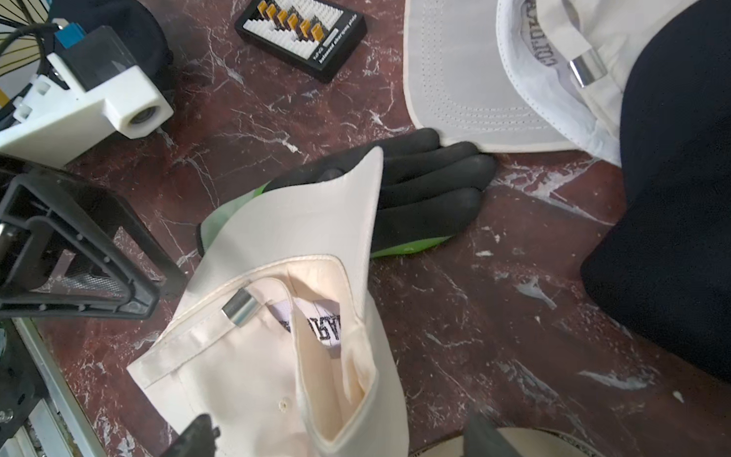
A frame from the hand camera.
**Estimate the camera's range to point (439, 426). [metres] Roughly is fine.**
0.22 m.

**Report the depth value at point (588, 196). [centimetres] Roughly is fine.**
About 24 cm from the camera.

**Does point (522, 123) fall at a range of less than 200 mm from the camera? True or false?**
False.

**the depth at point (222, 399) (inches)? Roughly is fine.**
The camera is 8 in from point (222, 399).

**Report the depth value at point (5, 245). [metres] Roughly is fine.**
Maybe 0.14 m.

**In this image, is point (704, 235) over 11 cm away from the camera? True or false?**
True.

